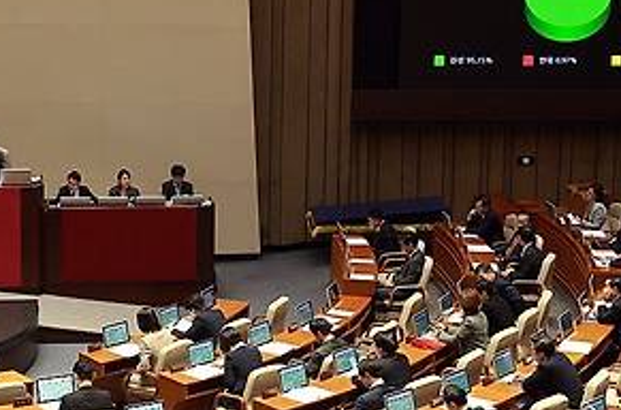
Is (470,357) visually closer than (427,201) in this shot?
Yes

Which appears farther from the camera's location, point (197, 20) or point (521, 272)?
point (197, 20)

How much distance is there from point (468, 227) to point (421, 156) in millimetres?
2678

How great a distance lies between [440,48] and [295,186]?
8.75ft

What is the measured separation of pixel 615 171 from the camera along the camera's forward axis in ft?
71.6

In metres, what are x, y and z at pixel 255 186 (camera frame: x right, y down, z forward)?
(-0.71, -0.23, 20.06)

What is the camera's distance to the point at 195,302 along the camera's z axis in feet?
48.0

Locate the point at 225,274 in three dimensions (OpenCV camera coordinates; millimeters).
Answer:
(-1066, 867, 19619)

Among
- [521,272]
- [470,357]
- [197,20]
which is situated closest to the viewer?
[470,357]

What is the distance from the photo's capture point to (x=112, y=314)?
16913 mm

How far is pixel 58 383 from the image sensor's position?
12234 millimetres

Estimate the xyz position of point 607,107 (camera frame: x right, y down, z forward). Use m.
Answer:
(3.85, -1.27, 20.80)

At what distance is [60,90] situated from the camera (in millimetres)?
19260

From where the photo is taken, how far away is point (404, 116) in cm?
2051

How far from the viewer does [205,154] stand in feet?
65.0

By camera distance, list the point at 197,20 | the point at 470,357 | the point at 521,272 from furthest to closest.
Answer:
the point at 197,20
the point at 521,272
the point at 470,357

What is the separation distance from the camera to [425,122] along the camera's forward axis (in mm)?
21079

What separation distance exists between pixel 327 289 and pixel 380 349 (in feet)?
19.4

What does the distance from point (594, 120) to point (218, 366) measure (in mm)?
9388

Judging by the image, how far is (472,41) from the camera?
20297 mm

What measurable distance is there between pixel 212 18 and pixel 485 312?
6.87 meters

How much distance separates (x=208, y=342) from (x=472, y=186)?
8671 mm
